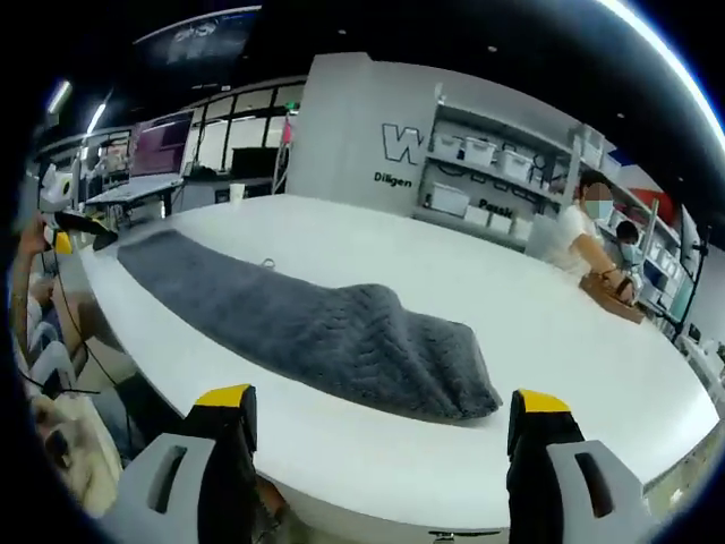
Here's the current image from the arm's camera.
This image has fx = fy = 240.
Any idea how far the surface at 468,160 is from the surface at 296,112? 278cm
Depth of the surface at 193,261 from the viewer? 35cm
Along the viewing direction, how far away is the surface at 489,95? 198cm
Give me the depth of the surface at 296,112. 291cm
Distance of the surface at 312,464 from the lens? 13cm
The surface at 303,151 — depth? 262cm
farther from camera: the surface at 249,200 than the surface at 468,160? no
